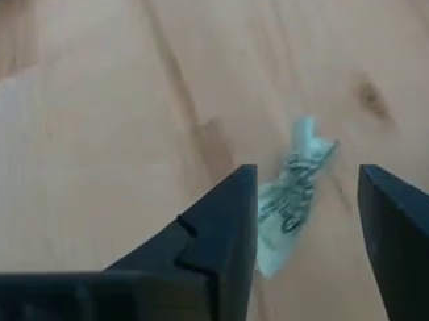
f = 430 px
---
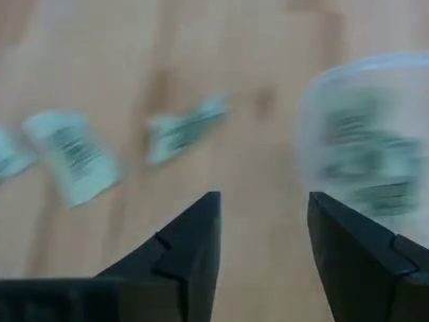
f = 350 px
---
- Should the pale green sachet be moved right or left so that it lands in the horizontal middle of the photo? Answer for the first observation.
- Left
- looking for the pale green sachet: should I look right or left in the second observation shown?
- Left
